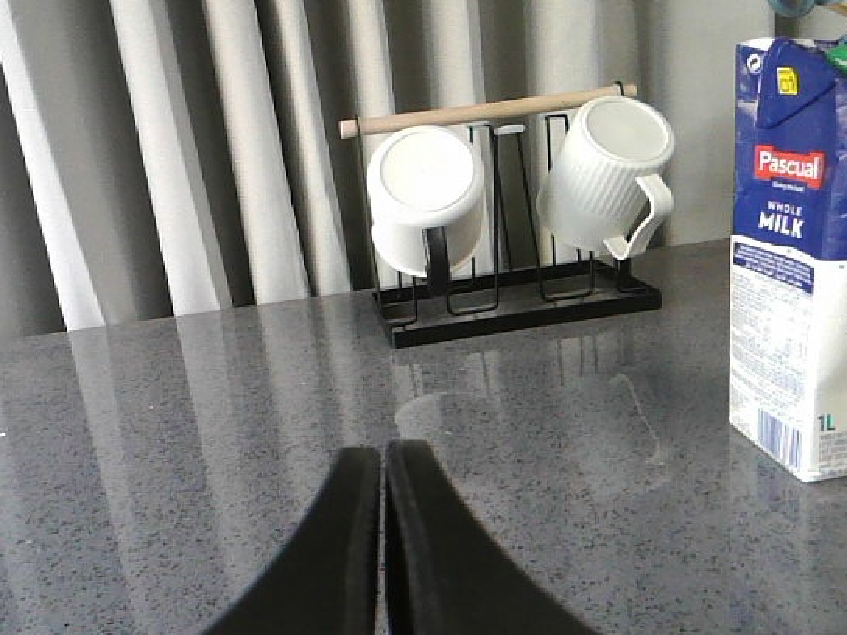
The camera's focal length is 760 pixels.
the cup at (x=612, y=157) grip opening (m): 0.093
lens-to-cup at (x=612, y=157) distance (m): 0.549
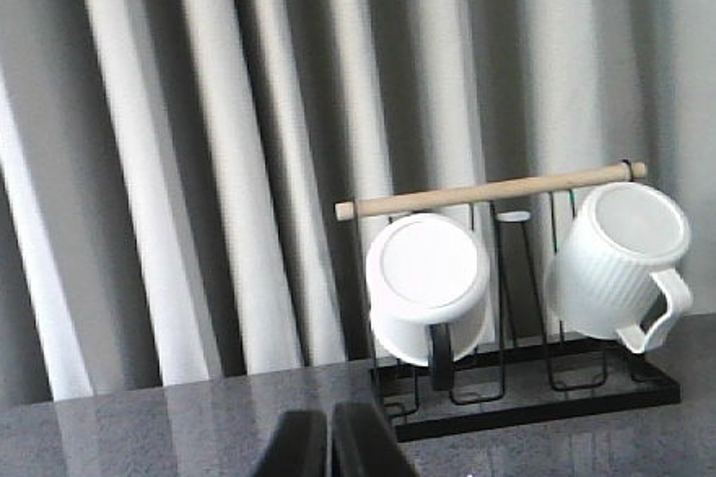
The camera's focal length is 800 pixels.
lens-to-cup at (x=625, y=245) distance (m): 0.554
